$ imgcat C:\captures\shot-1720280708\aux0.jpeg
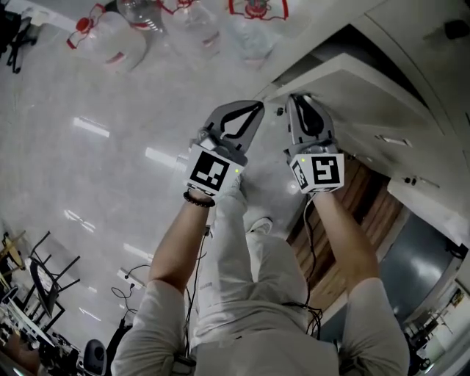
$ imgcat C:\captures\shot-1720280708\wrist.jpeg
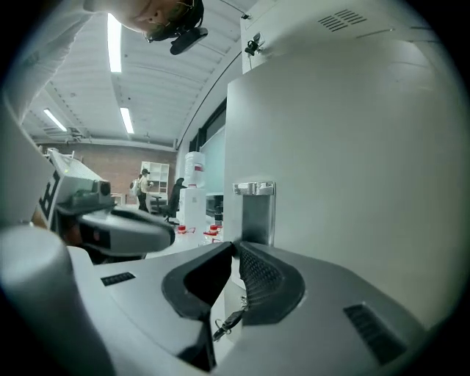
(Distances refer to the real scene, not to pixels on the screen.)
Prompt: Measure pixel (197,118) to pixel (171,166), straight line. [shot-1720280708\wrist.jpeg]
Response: approximately 90.9 inches

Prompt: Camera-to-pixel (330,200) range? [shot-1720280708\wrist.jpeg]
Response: approximately 2.9 inches

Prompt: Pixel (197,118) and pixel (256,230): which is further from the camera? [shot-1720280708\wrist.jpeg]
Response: pixel (197,118)

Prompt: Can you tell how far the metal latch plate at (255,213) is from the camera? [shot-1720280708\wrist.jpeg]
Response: approximately 4.3 inches

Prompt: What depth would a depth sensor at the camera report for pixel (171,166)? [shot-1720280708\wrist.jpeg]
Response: approximately 151.6 inches

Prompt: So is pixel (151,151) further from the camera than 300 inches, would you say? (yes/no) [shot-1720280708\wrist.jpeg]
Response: no

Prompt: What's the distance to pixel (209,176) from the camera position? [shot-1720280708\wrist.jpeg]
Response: approximately 87.5 inches

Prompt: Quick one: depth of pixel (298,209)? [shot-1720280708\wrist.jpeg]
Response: approximately 3.6 inches

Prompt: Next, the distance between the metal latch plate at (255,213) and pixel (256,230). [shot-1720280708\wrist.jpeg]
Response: approximately 0.7 inches

